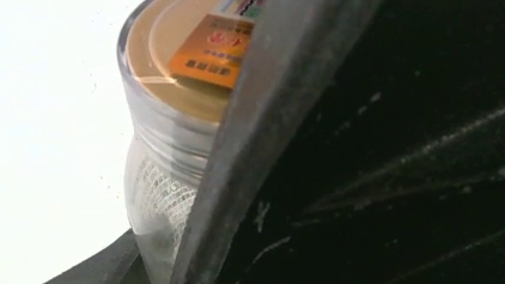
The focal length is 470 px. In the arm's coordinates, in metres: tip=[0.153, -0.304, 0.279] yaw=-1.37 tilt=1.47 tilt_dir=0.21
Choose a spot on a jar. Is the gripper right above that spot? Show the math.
Jar: pixel (182, 43)
Spot straight below the gripper: (256, 223)
Gap right in the picture: about -0.001 m
Gap up in the picture: about -0.012 m, after correcting for the viewing angle (in raw pixels, the point is above the landing spot)
Picture right, in the arm's axes = (cos(yaw), sin(yaw)) = (cos(-1.37), sin(-1.37)) = (0.199, -0.980)
Picture up, in the arm's axes = (-sin(yaw), cos(yaw)) = (0.980, 0.199)
Move = gap right * picture right + gap up * picture up = -0.001 * (0.199, -0.980) + (-0.012) * (0.980, 0.199) = (-0.012, -0.001) m
Goal = tip + move = (0.153, -0.304) + (-0.012, -0.001) = (0.141, -0.305) m
Length of the move = sqrt((-0.012)^2 + (-0.001)^2) = 0.012 m
Lined up (within 0.02 m)? 0.012 < 0.02, so yes
